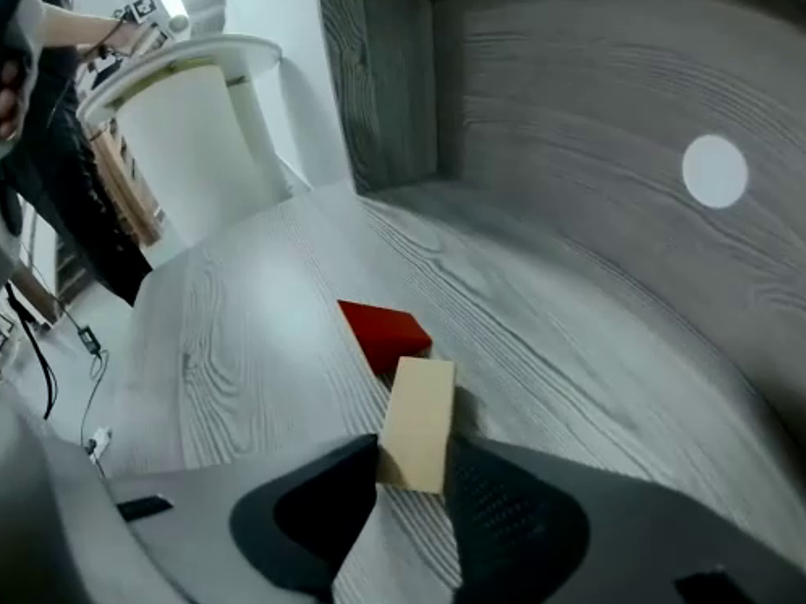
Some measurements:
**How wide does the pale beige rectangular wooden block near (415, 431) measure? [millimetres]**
29 millimetres

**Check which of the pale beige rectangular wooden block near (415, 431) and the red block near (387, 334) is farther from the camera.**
the red block

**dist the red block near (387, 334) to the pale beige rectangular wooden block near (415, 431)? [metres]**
0.051 metres

